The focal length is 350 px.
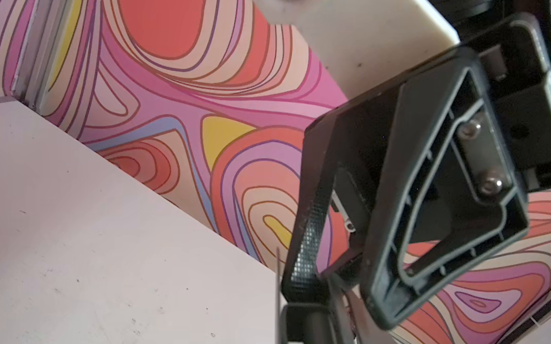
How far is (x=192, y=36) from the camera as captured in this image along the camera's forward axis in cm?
60.1

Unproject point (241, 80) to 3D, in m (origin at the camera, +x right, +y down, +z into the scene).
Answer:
(-0.058, -0.140, 0.606)

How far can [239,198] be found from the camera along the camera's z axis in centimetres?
66.1

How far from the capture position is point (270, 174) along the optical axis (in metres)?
0.64

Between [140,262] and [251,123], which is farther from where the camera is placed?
[251,123]

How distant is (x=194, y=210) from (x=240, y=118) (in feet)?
0.64

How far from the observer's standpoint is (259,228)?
67.0 cm

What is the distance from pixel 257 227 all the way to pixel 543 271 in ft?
1.76

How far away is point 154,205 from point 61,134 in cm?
19.0

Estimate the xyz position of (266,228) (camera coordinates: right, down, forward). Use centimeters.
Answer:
(-1.8, 10.6, 67.0)

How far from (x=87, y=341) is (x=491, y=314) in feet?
2.32

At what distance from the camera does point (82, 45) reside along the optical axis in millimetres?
633

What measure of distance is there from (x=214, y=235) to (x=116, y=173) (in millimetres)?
191

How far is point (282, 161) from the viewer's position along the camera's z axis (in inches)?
24.81

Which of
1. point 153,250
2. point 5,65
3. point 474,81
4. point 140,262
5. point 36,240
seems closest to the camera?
point 474,81

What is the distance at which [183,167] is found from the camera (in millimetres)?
661

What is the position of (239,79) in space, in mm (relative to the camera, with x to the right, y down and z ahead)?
(-60, -142, 606)

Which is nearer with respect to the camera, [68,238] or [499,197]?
[499,197]

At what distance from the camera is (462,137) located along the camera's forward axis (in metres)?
0.12

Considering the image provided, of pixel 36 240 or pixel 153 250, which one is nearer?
pixel 36 240

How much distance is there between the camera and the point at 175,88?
2.053ft

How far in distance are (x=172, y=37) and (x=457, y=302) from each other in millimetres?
698

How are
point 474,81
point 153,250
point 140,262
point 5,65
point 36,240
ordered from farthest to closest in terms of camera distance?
point 5,65, point 153,250, point 140,262, point 36,240, point 474,81
